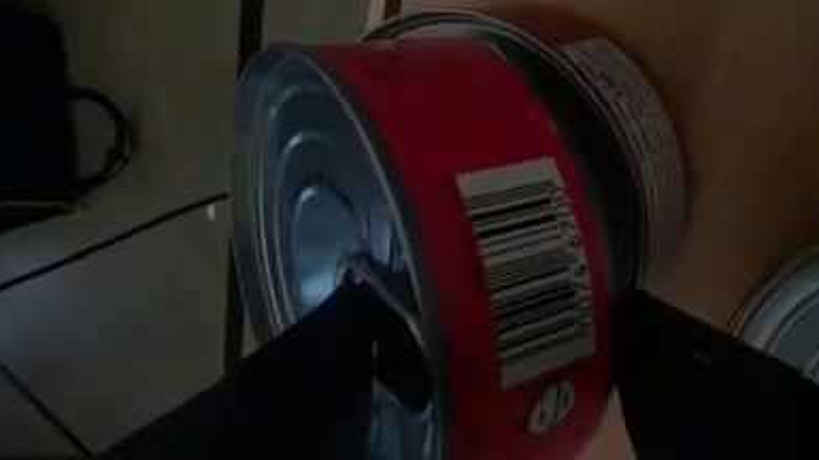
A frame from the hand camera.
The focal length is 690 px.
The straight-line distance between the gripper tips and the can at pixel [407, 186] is 3 cm.
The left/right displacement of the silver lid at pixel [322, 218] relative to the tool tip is 3 cm to the left.
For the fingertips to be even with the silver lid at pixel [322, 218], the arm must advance 1 cm.
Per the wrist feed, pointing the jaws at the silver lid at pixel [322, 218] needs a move up.
